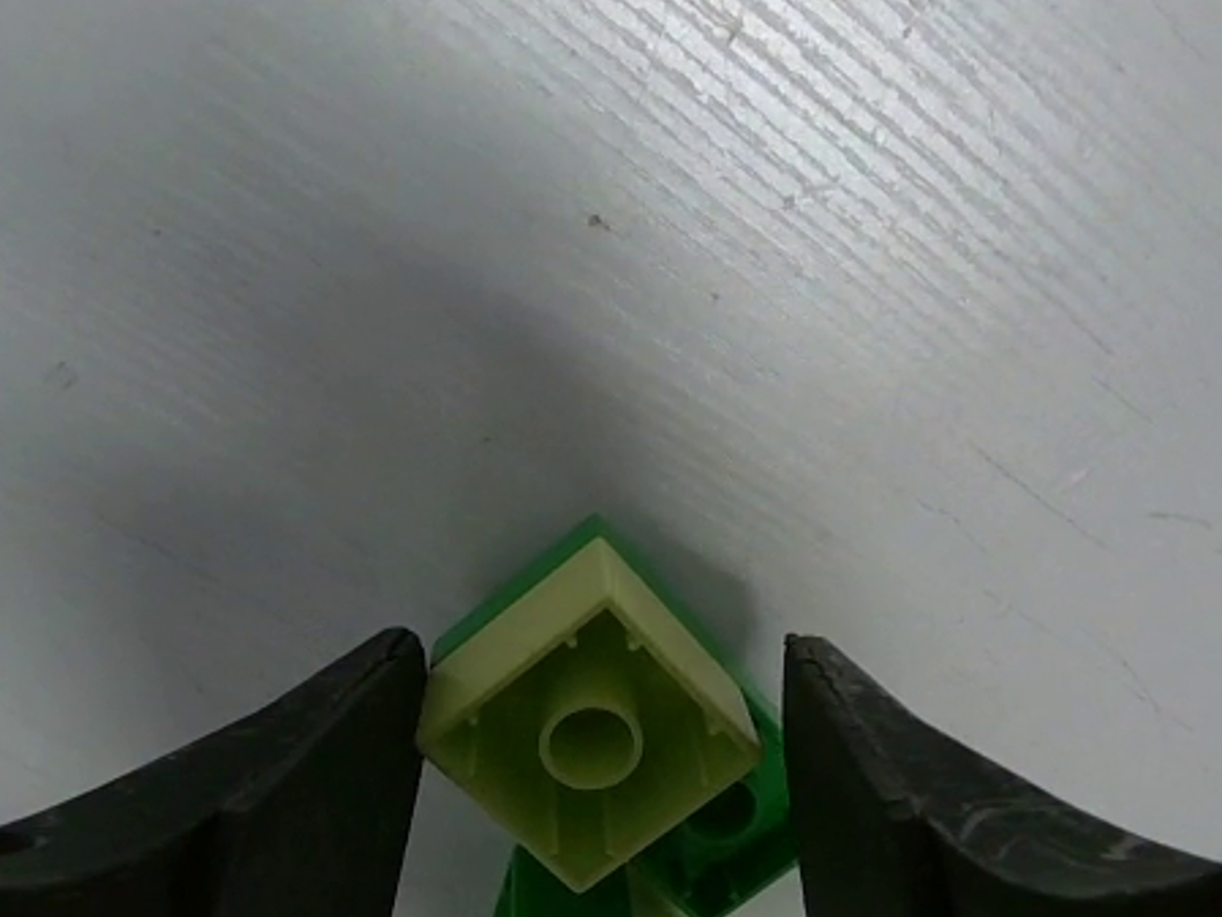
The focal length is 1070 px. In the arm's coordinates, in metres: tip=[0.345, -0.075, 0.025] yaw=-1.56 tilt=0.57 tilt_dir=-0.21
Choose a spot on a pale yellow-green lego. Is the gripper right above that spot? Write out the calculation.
Pale yellow-green lego: pixel (591, 741)
Where the gripper would land: (599, 658)
Offset right in the picture ≈ -0.002 m
Offset up in the picture ≈ -0.006 m
Picture right, in the arm's axes = (cos(yaw), sin(yaw)) = (cos(-1.56), sin(-1.56)) = (0.011, -1.000)
Picture up, in the arm's axes = (-sin(yaw), cos(yaw)) = (1.000, 0.011)
Move = offset right × picture right + offset up × picture up = -0.002 × (0.011, -1.000) + (-0.006) × (1.000, 0.011) = (-0.006, 0.002) m
New position = tip + move = (0.345, -0.075) + (-0.006, 0.002) = (0.339, -0.073) m
Distance to move = √((-0.006)² + 0.002²) = 0.006 m
Lined up (within 0.02 m)? 0.006 < 0.02, so yes
